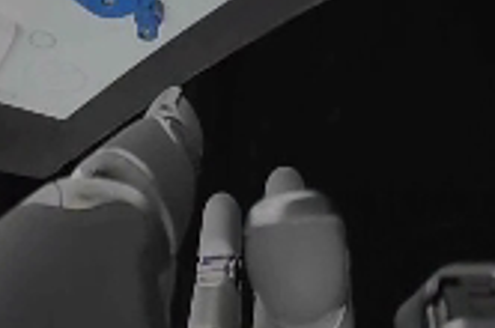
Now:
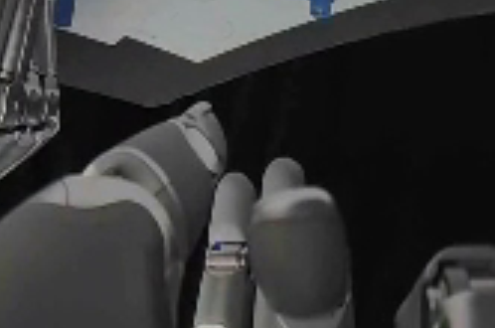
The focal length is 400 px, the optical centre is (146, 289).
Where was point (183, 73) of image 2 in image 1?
[53, 134]
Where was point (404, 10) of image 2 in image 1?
[241, 18]
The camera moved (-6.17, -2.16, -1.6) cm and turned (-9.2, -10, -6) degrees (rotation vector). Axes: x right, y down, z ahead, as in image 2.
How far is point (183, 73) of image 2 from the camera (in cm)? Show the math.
In image 1: (53, 134)
Lens distortion: too large to triangulate
Depth by eye ≈ 50.3 cm
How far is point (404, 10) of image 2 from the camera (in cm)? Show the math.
In image 1: (241, 18)
Lens distortion: too large to triangulate
Depth by eye ≈ 23.5 cm
